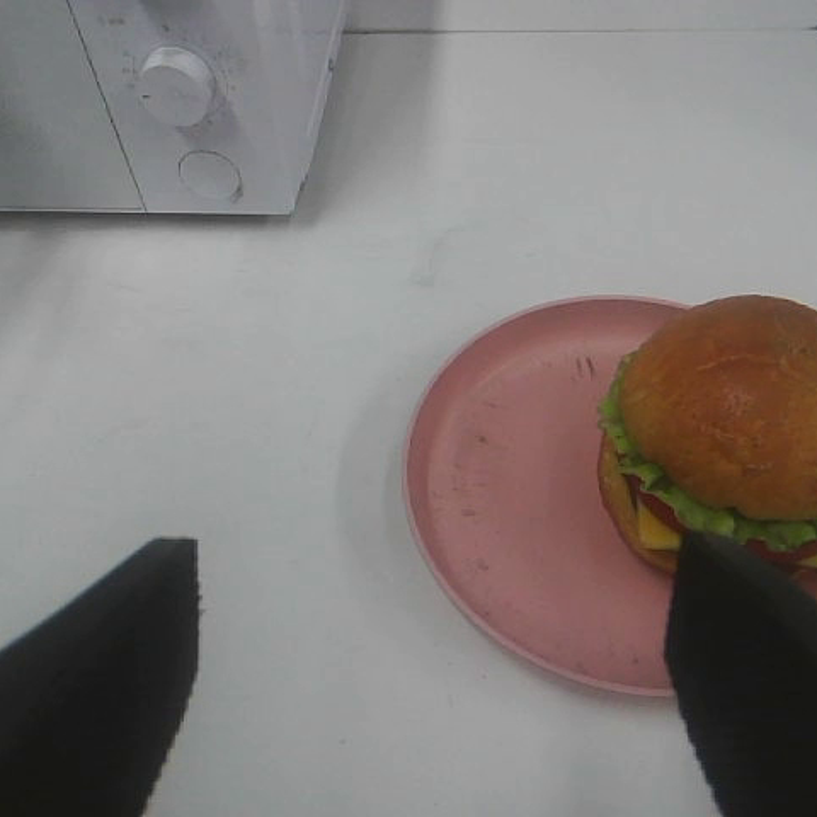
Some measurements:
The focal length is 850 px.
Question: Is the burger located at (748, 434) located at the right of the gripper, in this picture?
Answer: yes

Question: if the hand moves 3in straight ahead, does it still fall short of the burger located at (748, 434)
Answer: yes

